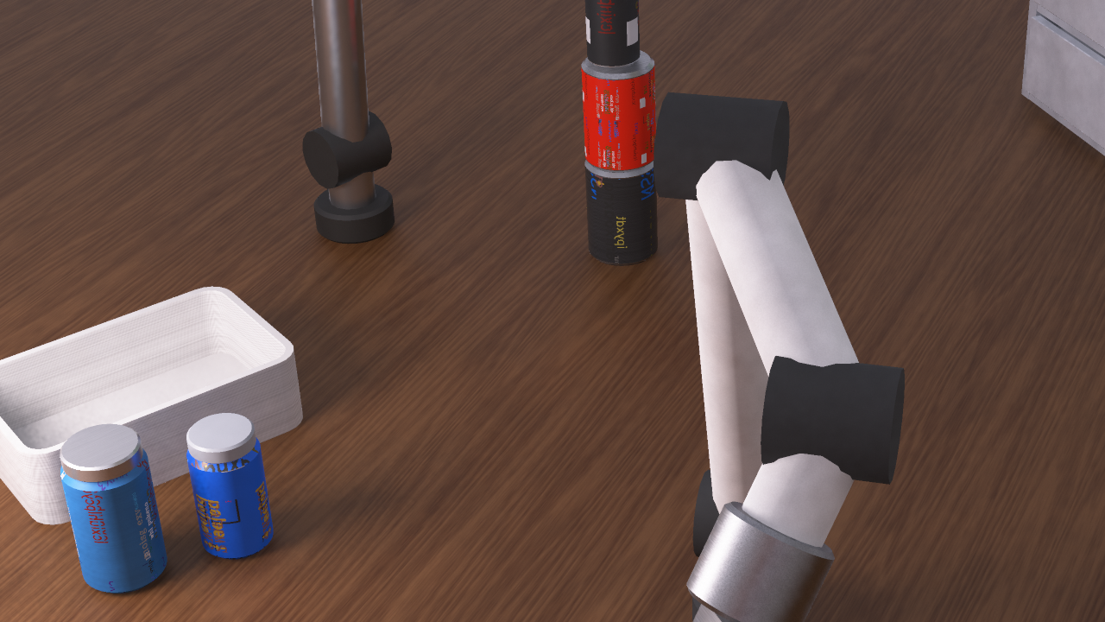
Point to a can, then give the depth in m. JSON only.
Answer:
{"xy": [621, 215], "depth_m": 1.969}

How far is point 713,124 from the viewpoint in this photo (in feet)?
3.803

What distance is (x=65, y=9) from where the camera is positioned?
2.704 metres

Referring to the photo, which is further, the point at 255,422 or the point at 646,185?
the point at 646,185

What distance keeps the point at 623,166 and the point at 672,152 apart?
2.548 ft

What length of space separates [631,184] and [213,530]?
1.974 ft

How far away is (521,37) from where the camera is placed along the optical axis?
8.335ft

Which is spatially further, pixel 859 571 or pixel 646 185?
pixel 646 185

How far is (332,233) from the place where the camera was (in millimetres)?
2069

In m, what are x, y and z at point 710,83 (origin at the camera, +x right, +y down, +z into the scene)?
(0.199, -0.286, 2.387)

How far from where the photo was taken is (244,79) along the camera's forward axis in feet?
8.093

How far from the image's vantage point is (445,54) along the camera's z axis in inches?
98.55

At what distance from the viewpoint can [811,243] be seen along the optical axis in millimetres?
2027

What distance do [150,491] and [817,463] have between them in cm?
68.0

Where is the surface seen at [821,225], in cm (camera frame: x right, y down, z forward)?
(29.2, -9.3, 206.0)

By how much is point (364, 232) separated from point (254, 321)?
11.48 inches

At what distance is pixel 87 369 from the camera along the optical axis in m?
1.809

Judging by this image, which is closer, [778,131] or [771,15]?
[778,131]
